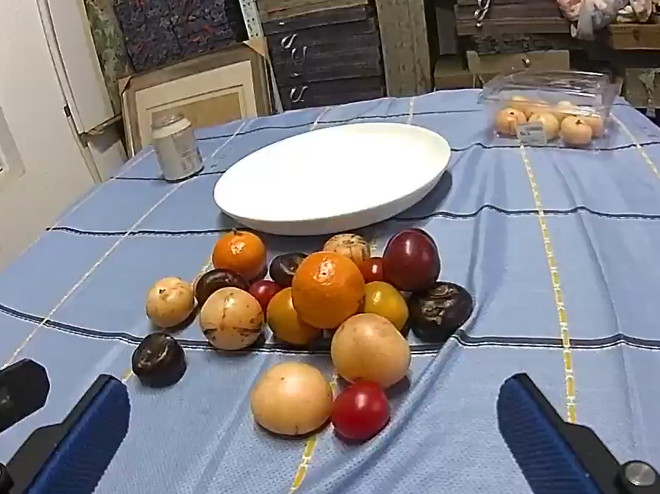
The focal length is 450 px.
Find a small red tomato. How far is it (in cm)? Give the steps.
Pixel: (361, 407)
Endpoints: (332, 424), (385, 398)
Apparent size = sqrt((385 - 332)^2 + (424 - 398)^2) = 59 px
Physical size ≈ 3.2 cm
Depth = focal length * physical size / apparent size = 450 * 3.2 / 59 = 24.4 cm
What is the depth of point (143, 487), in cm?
23.0
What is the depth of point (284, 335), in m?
0.30
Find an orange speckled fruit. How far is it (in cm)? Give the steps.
Pixel: (328, 282)
Endpoints: (311, 324), (343, 256)
Apparent size = sqrt((343 - 311)^2 + (324 - 256)^2) = 75 px
Physical size ≈ 4.6 cm
Depth = focal length * physical size / apparent size = 450 * 4.6 / 75 = 27.6 cm
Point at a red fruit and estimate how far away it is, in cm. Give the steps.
Pixel: (410, 256)
Endpoints: (409, 229), (413, 291)
Apparent size = sqrt((413 - 409)^2 + (291 - 229)^2) = 62 px
Physical size ≈ 4.1 cm
Depth = focal length * physical size / apparent size = 450 * 4.1 / 62 = 29.8 cm
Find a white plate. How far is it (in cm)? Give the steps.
Pixel: (333, 180)
Endpoints: (214, 199), (448, 160)
Apparent size = sqrt((448 - 214)^2 + (199 - 160)^2) = 237 px
Physical size ≈ 25.0 cm
Depth = focal length * physical size / apparent size = 450 * 25.0 / 237 = 47.5 cm
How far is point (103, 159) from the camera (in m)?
1.66
